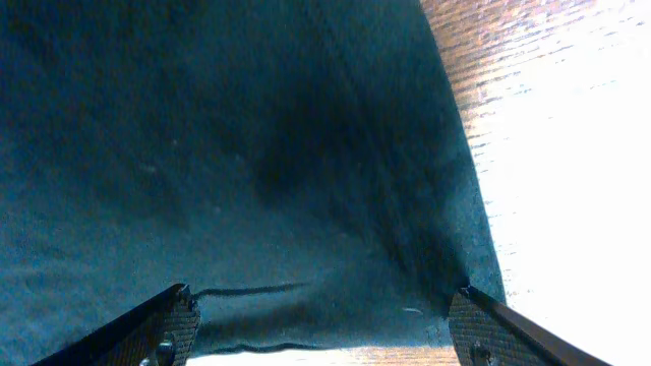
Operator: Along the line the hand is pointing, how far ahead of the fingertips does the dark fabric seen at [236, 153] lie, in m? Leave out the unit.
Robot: 0.023
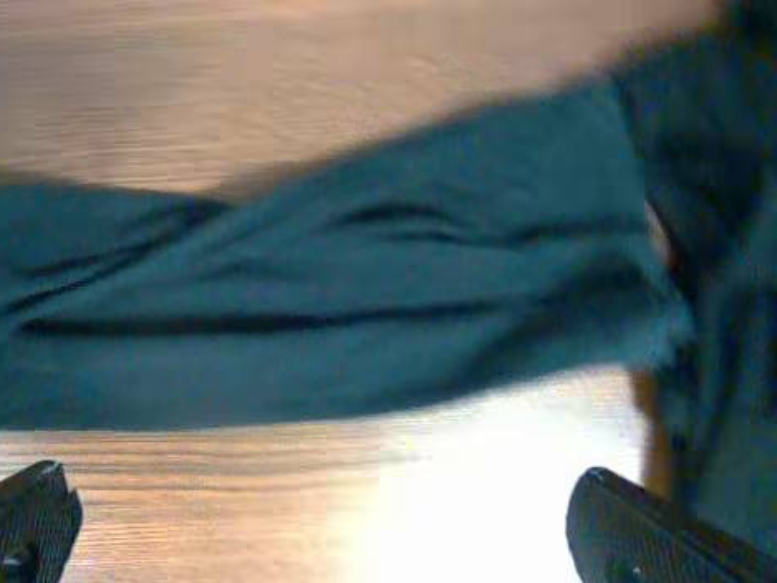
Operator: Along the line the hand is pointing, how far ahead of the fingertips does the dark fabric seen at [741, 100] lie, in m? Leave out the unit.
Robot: 0.226
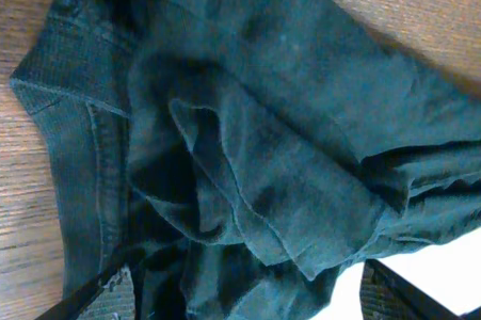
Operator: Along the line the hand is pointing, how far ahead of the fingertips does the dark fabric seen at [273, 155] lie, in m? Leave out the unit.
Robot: 0.053
